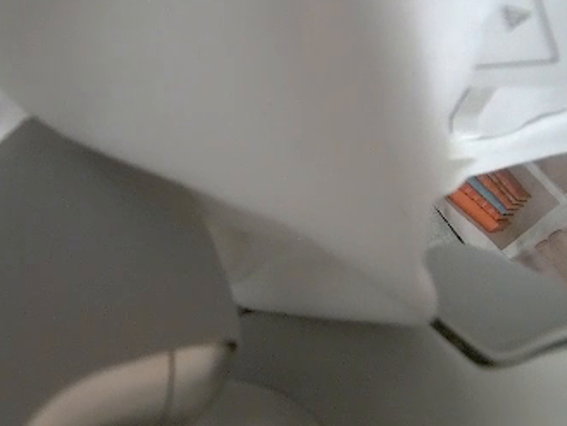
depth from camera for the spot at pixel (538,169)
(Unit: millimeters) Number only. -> 662
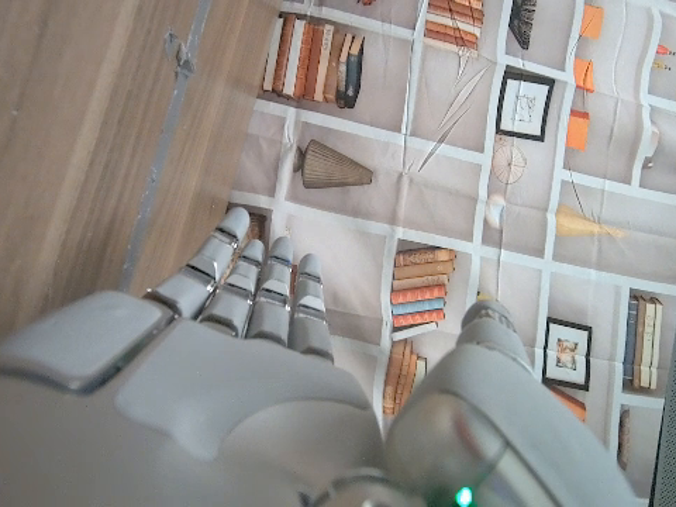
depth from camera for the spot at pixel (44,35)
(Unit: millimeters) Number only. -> 109
